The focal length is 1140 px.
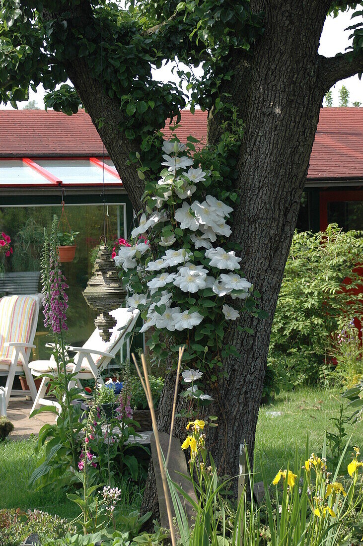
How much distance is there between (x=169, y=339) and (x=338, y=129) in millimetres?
16376

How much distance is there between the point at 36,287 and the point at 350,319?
4.15 metres

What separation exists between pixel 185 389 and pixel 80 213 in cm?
992

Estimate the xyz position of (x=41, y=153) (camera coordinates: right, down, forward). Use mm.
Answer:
(-1889, -1617, 15477)

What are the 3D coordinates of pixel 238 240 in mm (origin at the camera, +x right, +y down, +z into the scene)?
(277, -155, 5539)

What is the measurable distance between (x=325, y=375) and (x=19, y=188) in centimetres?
443

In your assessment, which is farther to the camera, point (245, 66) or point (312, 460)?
point (245, 66)

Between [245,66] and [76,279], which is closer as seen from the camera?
[245,66]

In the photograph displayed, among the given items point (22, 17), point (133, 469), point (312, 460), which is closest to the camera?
point (312, 460)

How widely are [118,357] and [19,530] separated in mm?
10290

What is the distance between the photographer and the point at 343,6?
7.25 metres

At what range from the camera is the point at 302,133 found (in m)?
5.46

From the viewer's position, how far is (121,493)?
264 inches

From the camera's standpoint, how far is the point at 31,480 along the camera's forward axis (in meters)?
6.80

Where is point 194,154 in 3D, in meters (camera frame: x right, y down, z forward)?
(0.06, -0.57, 5.54)

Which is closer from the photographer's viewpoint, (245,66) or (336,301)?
(245,66)

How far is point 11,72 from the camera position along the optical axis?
5.80 m

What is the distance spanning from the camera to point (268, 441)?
9.62 metres

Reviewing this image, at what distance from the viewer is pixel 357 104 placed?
4831cm

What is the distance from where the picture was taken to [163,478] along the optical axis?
2637 millimetres

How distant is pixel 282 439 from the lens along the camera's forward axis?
9766 millimetres

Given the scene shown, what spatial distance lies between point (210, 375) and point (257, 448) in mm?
3882

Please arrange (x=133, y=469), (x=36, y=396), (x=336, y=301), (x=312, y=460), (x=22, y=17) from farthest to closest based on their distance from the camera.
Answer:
(x=336, y=301), (x=36, y=396), (x=133, y=469), (x=22, y=17), (x=312, y=460)
